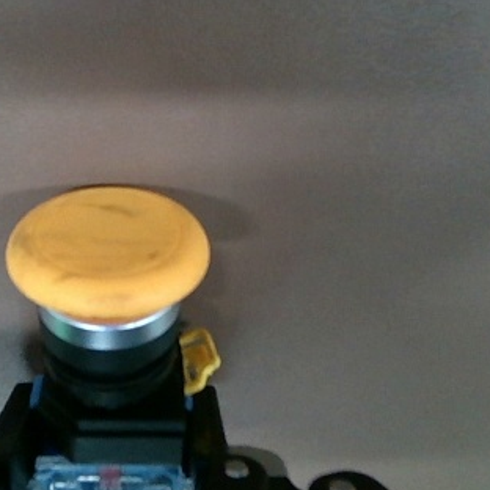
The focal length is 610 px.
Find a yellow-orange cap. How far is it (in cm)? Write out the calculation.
Position in the image: (101, 253)
Endpoints: (7, 255), (209, 255)
Apparent size = 209 - 7 = 202 px
Real size ≈ 3.8 cm
Distance from the camera = focal length · real size / apparent size = 610 · 3.8 / 202 = 11.5 cm
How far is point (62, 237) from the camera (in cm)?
11.5
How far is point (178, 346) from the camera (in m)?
0.133
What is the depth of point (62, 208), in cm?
12.2
